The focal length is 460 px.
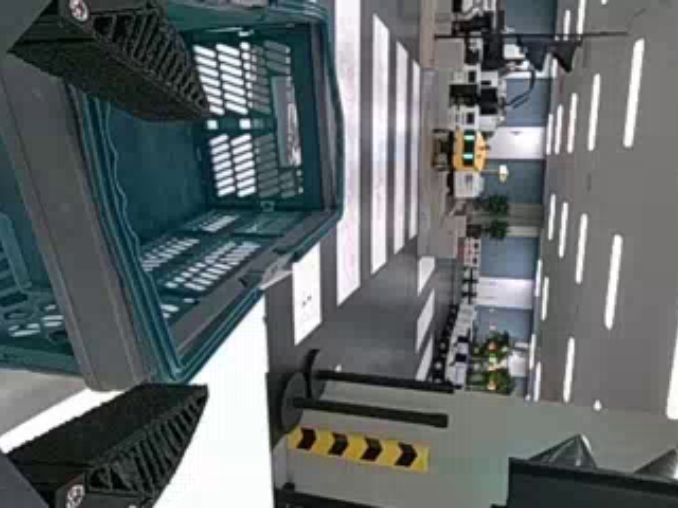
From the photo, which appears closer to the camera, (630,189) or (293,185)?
(293,185)

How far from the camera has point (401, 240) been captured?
17.592 feet

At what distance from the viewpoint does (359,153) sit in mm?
3589

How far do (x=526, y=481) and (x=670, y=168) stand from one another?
393.8 cm

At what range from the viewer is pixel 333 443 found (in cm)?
251.9

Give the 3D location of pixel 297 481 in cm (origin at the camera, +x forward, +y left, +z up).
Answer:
(264.5, 23.0, -130.1)

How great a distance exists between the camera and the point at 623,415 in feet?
8.789

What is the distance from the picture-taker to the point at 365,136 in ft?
12.231

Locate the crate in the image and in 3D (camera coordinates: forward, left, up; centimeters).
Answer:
(90, 244), at (20.8, 10.7, 0.4)

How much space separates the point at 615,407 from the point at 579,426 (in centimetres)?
343.1

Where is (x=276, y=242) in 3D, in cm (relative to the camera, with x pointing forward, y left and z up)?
(40.4, 5.3, 1.0)

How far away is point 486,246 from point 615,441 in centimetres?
1059.7

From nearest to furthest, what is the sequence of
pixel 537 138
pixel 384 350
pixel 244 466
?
pixel 244 466 → pixel 384 350 → pixel 537 138

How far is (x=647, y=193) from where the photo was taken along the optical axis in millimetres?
4674

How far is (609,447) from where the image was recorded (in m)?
2.379

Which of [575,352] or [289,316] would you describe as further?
[575,352]

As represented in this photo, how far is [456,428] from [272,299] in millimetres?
1312

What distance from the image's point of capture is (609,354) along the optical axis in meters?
5.685
